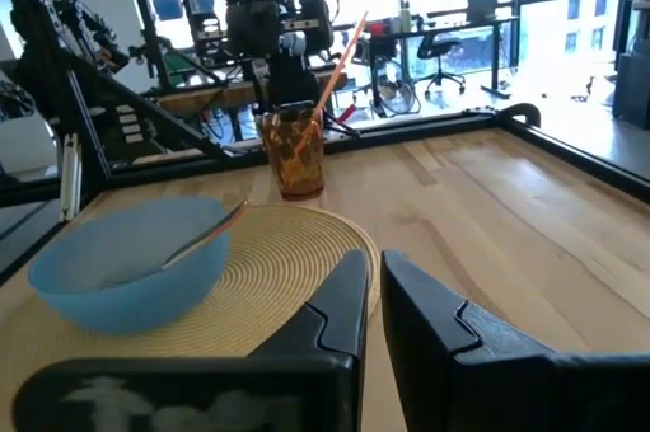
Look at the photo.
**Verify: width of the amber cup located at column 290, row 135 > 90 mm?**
No.

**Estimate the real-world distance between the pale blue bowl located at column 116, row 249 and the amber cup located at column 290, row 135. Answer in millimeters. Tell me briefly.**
Close to 238 mm.

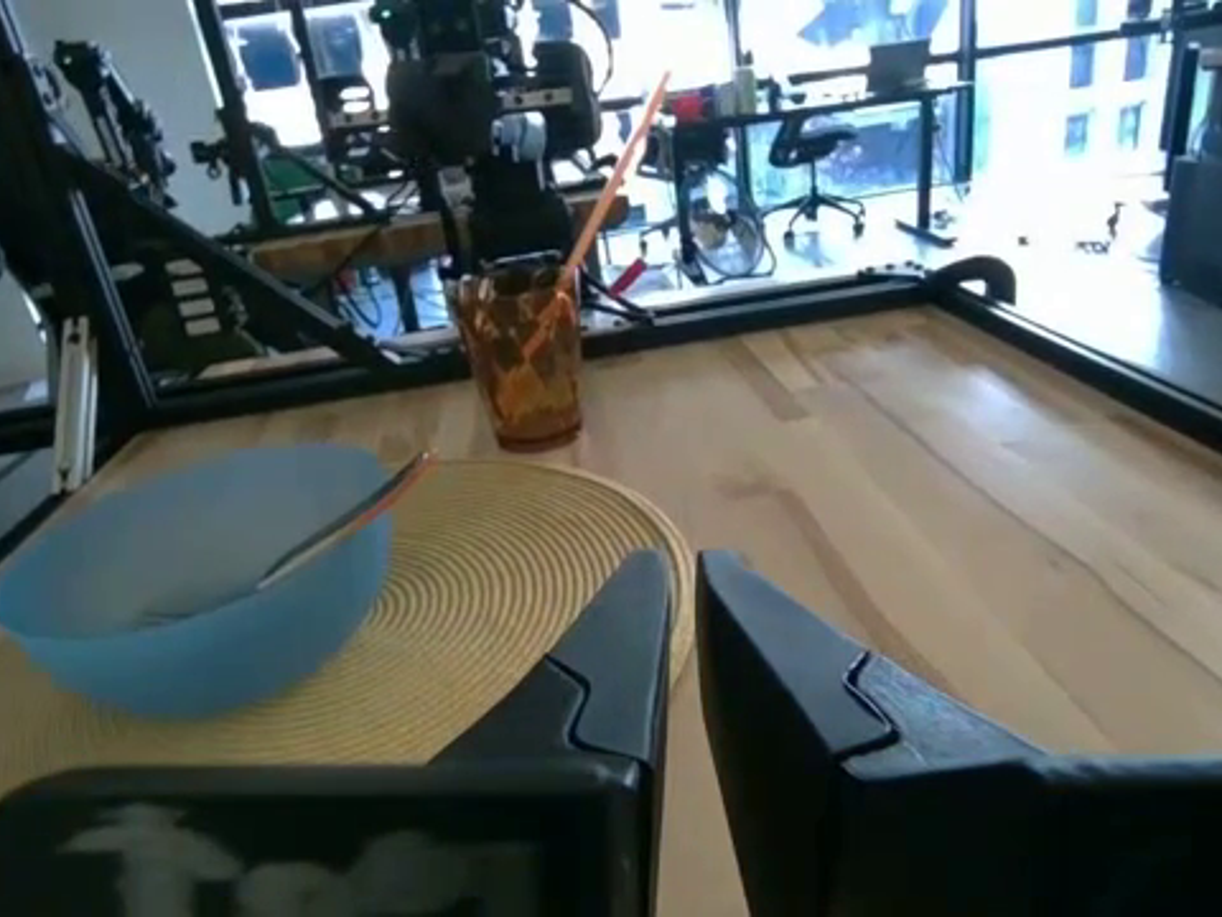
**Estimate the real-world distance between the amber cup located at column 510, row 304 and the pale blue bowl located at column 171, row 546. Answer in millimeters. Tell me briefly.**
Close to 238 mm.

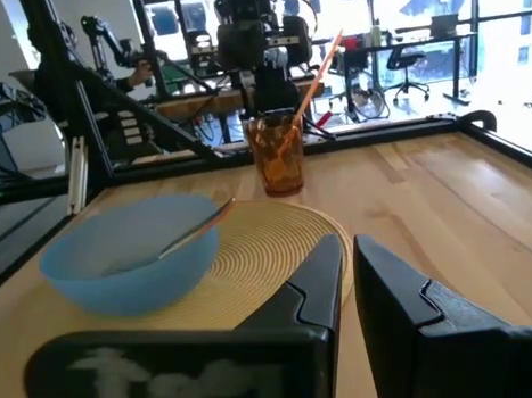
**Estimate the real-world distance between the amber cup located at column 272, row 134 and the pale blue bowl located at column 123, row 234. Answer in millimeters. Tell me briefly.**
Close to 231 mm.

